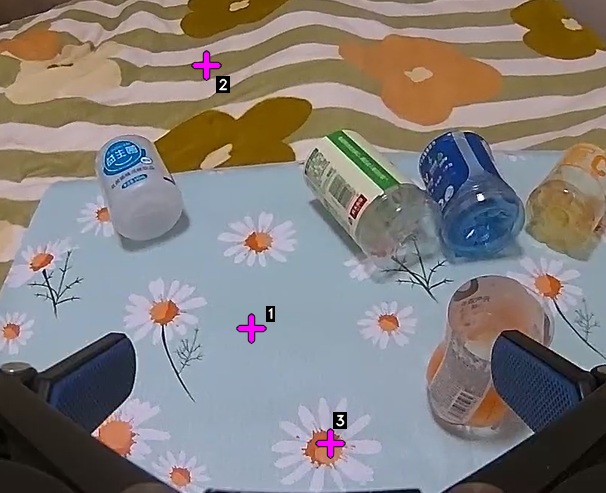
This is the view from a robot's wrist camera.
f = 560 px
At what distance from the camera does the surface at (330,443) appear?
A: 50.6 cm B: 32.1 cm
B
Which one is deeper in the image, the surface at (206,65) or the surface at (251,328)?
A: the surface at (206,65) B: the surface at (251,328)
A
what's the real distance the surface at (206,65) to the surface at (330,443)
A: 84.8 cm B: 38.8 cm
A
